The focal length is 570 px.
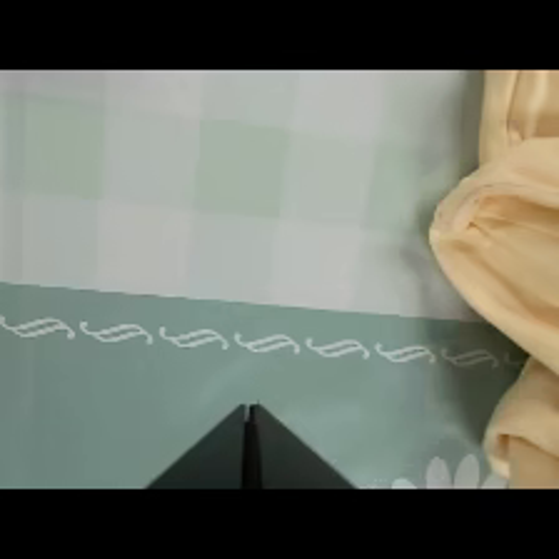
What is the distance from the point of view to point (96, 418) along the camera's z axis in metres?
0.287

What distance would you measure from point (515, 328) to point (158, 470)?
19.1cm

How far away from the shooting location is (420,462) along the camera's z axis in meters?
0.319

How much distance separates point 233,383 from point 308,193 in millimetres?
102

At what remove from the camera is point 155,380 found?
0.285 m

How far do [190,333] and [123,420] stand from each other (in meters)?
0.057

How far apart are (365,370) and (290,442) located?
15.2 cm

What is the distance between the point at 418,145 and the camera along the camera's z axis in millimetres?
281

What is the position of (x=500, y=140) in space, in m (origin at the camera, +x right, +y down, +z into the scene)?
(0.121, -0.080, 0.270)

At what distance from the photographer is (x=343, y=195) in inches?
11.07

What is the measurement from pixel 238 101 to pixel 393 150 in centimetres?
7.9

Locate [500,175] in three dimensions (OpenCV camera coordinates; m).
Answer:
(0.119, -0.062, 0.264)

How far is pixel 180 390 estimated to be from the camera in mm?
288

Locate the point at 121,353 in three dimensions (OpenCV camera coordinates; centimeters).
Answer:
(-6.0, 2.1, 28.0)

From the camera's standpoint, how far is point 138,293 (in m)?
0.277

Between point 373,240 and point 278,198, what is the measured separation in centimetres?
5.4

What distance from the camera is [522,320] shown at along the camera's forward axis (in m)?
0.275

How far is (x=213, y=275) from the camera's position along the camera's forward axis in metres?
0.280
